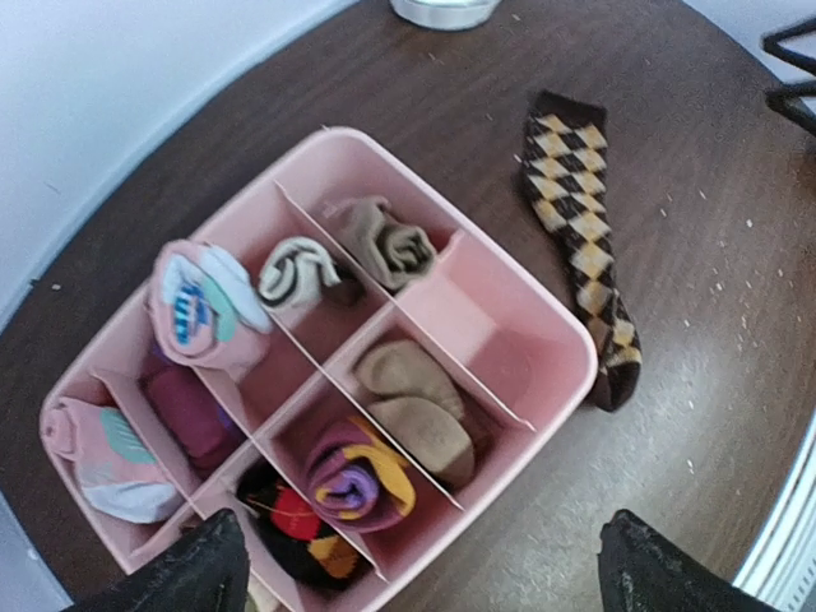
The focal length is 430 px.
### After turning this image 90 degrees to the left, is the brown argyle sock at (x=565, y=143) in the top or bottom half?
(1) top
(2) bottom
1

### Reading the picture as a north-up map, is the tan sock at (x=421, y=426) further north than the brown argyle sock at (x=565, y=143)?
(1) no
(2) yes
1

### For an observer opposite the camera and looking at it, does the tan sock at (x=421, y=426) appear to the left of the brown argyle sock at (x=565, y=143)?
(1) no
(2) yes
1

